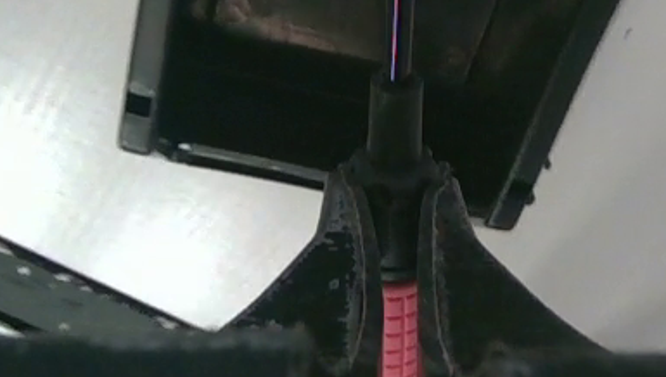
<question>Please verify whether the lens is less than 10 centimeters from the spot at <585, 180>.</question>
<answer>no</answer>
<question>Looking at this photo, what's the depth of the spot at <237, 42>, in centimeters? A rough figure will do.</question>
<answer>approximately 27 centimeters</answer>
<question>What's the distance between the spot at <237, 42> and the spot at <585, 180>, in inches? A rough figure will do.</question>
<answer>approximately 6 inches</answer>
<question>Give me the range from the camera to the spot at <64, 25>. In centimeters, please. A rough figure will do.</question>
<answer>approximately 28 centimeters</answer>
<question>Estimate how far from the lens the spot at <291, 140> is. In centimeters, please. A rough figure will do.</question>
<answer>approximately 27 centimeters</answer>
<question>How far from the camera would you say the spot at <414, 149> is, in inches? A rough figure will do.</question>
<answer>approximately 5 inches</answer>
